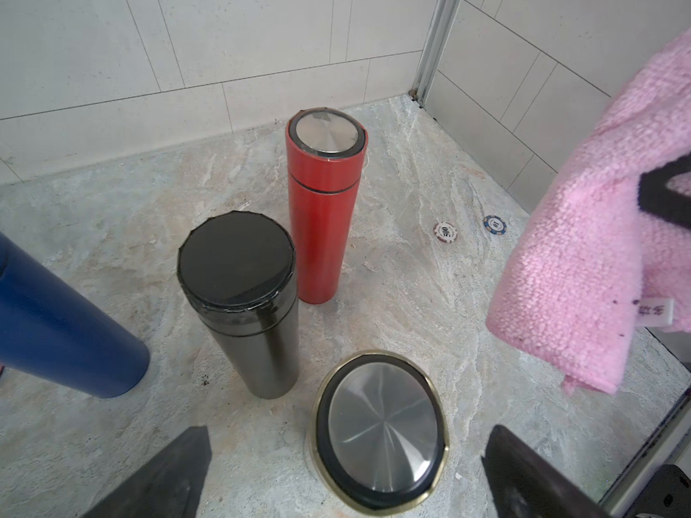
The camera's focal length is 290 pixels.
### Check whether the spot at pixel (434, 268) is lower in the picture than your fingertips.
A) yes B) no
B) no

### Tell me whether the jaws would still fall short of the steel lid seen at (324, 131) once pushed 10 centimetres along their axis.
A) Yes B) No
A) Yes

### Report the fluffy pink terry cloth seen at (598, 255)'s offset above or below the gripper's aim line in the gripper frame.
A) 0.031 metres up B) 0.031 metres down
A) 0.031 metres up

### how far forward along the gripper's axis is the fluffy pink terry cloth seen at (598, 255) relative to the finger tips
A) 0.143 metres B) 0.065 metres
B) 0.065 metres

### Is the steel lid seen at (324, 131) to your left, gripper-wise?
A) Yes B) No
A) Yes

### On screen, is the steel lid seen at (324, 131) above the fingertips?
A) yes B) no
A) yes

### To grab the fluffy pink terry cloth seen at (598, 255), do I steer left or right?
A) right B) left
A) right

